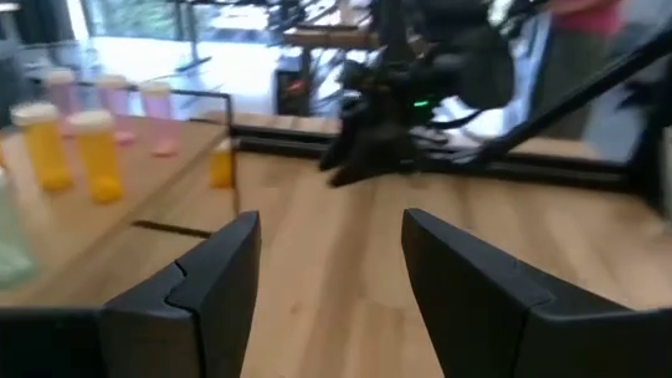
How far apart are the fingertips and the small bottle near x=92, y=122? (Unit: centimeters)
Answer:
20.8 centimeters
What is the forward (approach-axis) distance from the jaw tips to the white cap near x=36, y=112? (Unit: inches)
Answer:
6.8 inches
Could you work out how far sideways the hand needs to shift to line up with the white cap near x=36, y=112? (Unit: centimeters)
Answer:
left 18.8 centimeters
